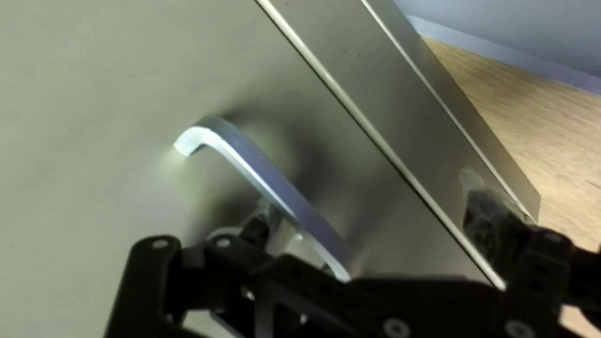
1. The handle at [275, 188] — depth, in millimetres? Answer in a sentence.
Relative to the camera, the handle at [275, 188] sits at a depth of 133 mm.
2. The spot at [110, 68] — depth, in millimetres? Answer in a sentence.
Relative to the camera, the spot at [110, 68] sits at a depth of 143 mm.
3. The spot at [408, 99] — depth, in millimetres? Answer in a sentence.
Relative to the camera, the spot at [408, 99] sits at a depth of 262 mm.
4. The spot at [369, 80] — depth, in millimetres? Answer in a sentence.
Relative to the camera, the spot at [369, 80] sits at a depth of 241 mm.
